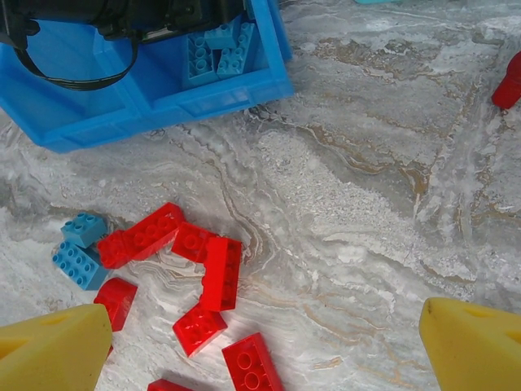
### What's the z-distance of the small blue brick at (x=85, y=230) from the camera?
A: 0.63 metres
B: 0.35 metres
B

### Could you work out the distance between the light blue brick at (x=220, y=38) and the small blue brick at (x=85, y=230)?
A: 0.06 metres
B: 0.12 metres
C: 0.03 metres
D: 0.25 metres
D

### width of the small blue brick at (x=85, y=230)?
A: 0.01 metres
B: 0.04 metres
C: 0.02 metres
B

